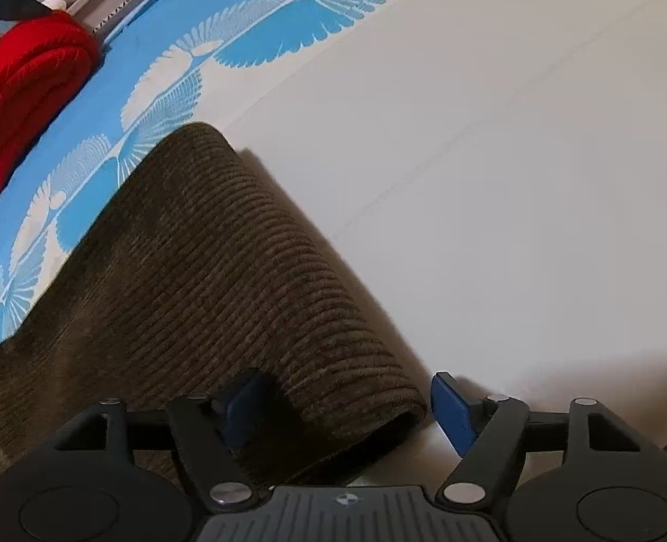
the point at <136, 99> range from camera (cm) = 47.3
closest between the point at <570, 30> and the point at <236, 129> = point at <570, 30>
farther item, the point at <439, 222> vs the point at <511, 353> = point at <439, 222>
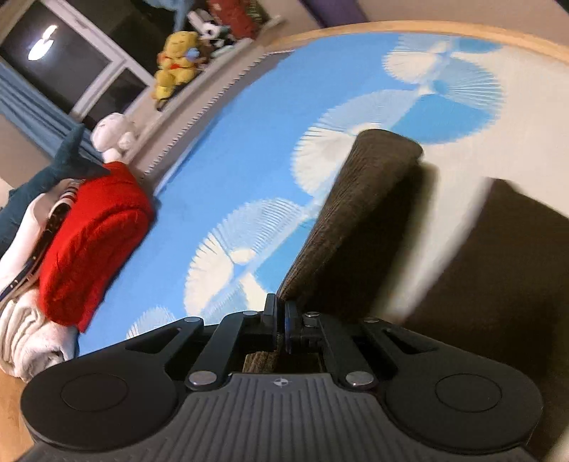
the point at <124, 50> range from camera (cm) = 128.4
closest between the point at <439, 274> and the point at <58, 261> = point at <439, 274>
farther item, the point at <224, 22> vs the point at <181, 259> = point at <224, 22>
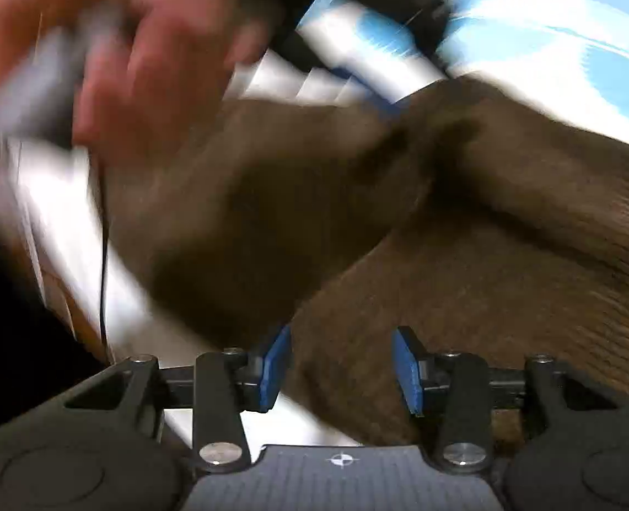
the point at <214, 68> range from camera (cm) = 16.3
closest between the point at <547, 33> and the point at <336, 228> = point at <336, 228>
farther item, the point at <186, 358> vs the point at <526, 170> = point at <186, 358>
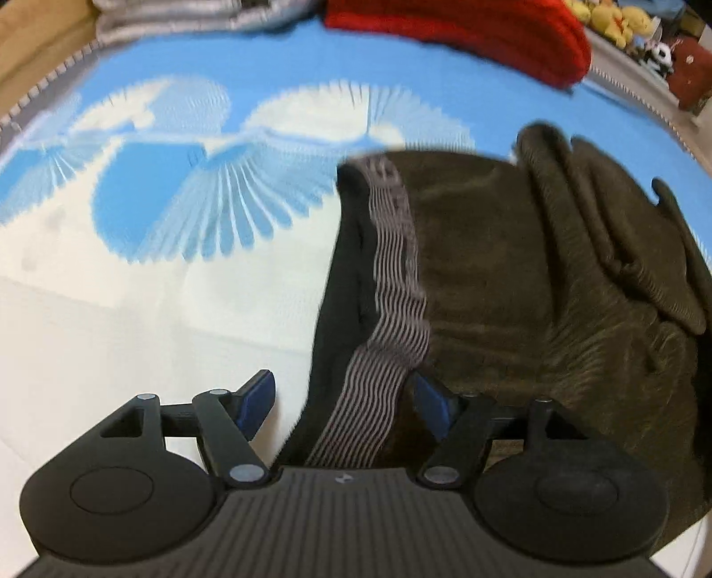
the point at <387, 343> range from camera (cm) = 19.2
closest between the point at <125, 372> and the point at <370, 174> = point at <125, 372>
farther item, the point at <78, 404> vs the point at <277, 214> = point at <277, 214>
